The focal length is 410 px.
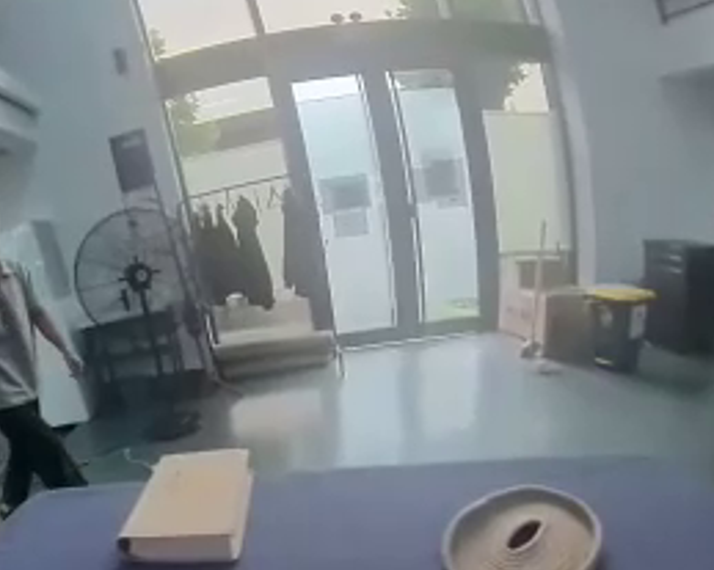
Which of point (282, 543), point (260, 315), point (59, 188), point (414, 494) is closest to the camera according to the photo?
point (282, 543)

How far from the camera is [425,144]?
3.968m

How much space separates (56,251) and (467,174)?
3.553 metres

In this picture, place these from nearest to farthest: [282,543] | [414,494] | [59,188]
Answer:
1. [282,543]
2. [414,494]
3. [59,188]

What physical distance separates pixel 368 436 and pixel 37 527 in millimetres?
2073

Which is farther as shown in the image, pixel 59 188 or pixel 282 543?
pixel 59 188

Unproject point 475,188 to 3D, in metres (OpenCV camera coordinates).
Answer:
(1.054, -0.853, 4.108)

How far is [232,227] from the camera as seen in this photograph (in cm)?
319.0

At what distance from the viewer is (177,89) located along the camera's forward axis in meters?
3.310

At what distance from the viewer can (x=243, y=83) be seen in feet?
11.444

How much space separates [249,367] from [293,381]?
0.503 m

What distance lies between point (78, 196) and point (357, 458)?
284.2 centimetres

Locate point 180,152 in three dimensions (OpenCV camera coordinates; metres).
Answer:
(-1.342, -1.163, 3.353)

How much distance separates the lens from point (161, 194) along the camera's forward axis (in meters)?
3.111

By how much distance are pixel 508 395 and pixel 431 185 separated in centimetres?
192.4

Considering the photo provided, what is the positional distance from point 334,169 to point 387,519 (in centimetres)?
348.3

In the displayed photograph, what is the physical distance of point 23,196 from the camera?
108.40 inches

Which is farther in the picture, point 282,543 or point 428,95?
point 428,95

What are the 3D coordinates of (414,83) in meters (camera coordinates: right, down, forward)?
(0.571, -1.712, 3.898)

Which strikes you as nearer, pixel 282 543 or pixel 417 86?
pixel 282 543

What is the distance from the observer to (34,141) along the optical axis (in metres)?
2.728

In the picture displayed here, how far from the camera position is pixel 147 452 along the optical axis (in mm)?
2142

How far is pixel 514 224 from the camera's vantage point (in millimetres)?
4225
